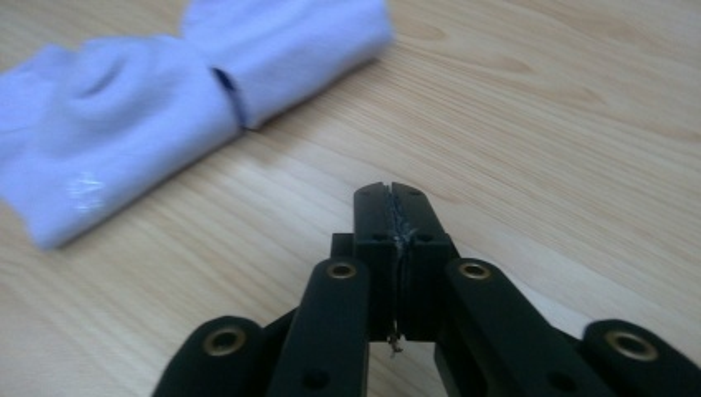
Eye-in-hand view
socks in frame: Yes.
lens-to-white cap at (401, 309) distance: Not in view.
